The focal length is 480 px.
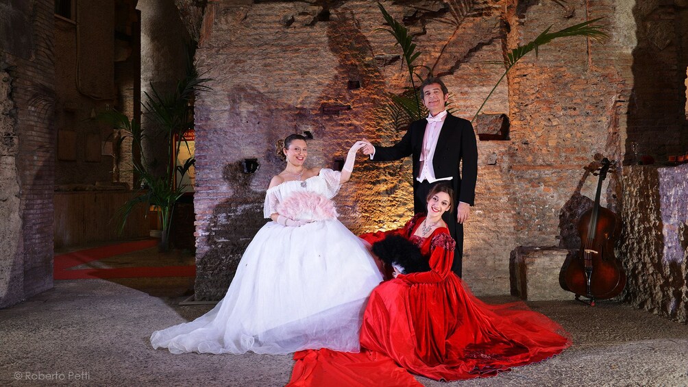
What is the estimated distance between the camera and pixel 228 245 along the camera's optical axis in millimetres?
5098

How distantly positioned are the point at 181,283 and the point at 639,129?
5.65 meters

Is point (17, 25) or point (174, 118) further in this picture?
point (174, 118)

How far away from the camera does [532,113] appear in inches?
202

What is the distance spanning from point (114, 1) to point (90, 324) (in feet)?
42.7

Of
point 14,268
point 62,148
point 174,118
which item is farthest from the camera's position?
point 62,148

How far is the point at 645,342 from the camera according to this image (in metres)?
3.38

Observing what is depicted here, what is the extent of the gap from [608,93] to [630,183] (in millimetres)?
1024

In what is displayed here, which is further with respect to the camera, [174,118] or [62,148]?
[62,148]

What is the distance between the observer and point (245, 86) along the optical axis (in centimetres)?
512

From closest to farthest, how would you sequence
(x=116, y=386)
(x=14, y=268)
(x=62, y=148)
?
(x=116, y=386), (x=14, y=268), (x=62, y=148)

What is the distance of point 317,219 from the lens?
12.1 feet

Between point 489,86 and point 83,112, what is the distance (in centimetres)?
1163

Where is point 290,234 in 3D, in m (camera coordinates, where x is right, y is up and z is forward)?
(-0.39, -0.30, 3.54)

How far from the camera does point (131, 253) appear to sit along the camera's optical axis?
9.34 meters

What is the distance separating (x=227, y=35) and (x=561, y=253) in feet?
13.5

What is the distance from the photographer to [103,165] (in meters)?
13.5

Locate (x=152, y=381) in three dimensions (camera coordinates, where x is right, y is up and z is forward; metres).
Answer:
(-1.11, -1.09, 2.80)

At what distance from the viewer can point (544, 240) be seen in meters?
5.12

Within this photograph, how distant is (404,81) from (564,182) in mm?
2001

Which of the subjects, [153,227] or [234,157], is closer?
[234,157]

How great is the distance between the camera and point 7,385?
2.78 meters

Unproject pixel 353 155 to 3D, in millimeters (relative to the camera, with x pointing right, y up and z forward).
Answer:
(70, 290, 3645)
